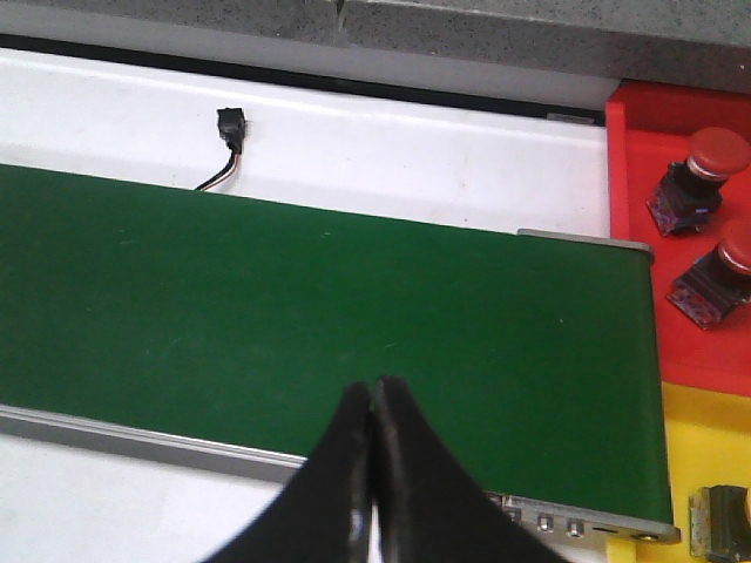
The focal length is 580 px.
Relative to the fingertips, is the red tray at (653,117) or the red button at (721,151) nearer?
the red button
